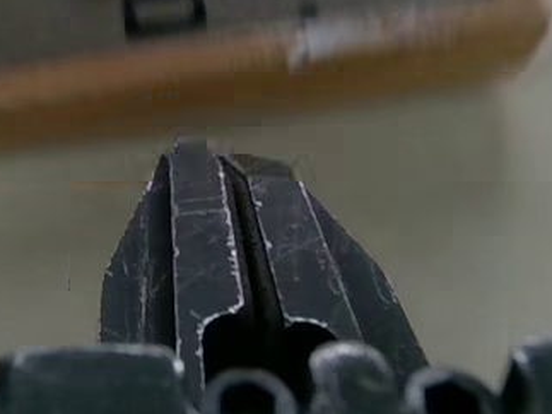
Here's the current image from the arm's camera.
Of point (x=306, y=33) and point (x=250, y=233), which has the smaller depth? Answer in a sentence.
I'd say point (x=250, y=233).

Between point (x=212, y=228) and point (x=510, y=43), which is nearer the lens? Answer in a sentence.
The closer one is point (x=212, y=228).

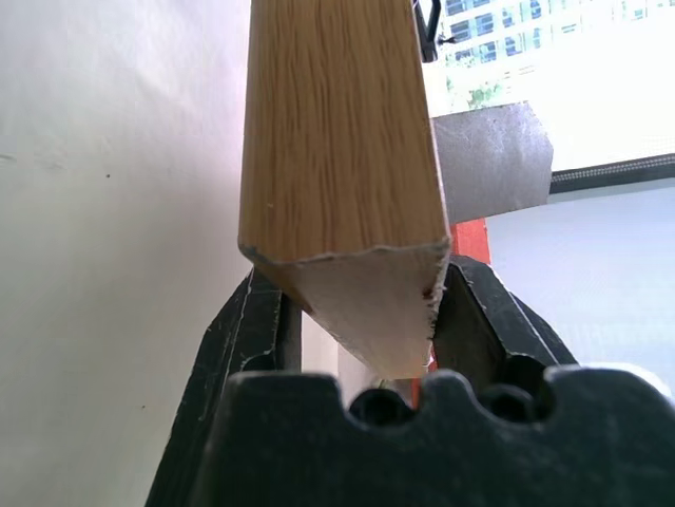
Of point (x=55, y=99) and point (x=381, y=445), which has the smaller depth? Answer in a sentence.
I'd say point (x=381, y=445).

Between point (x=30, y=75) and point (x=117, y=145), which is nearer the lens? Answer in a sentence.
The closer one is point (x=30, y=75).

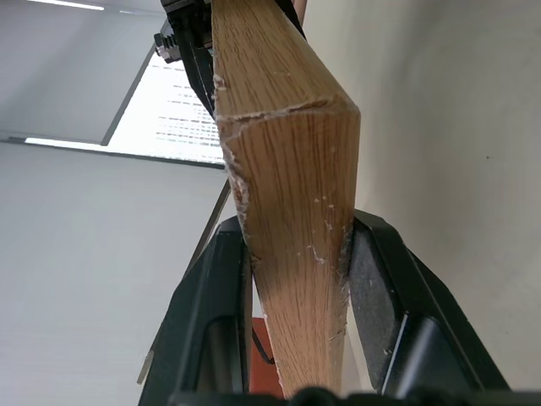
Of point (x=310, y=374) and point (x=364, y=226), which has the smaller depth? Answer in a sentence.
I'd say point (x=364, y=226).

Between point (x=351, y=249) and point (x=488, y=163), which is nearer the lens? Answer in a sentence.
The closer one is point (x=351, y=249).

